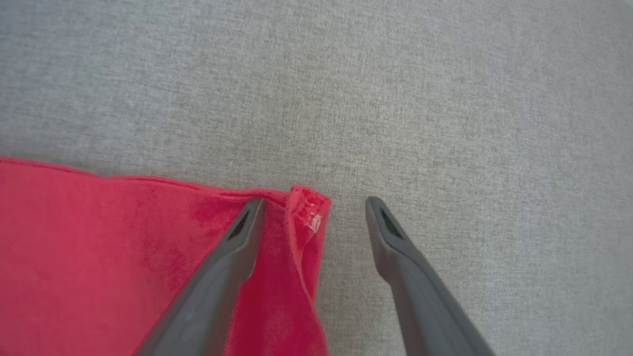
camera to pixel (554, 347) distance pls
(in mm) 119 millimetres
Does pixel (118, 242) or pixel (562, 353) sit farther from the camera? Pixel (562, 353)
Give an estimate of the distance between pixel (522, 143) and pixel (562, 353). (in mm) 118 millimetres
Tell me the distance between the camera and pixel (522, 143). (in mm) 129 millimetres
Tell me the distance from the viewpoint to pixel (370, 37). (in mm) 123 millimetres
How far away from the viewer does pixel (340, 55) sit, in mm? 119 millimetres
